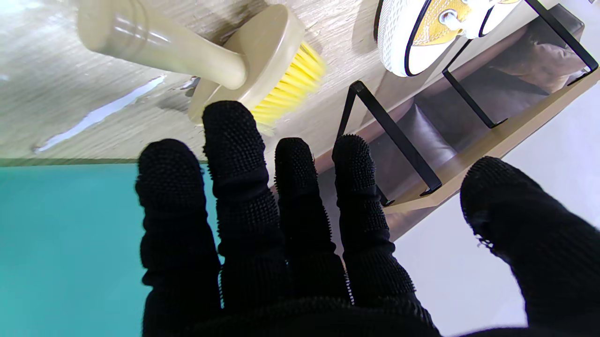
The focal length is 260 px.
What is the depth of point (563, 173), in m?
0.493
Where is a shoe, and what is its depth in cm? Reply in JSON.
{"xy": [419, 25], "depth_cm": 17.7}
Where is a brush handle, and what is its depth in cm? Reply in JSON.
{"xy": [125, 32], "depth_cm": 8.1}
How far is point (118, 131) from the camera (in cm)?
15.0
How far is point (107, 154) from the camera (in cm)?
16.1
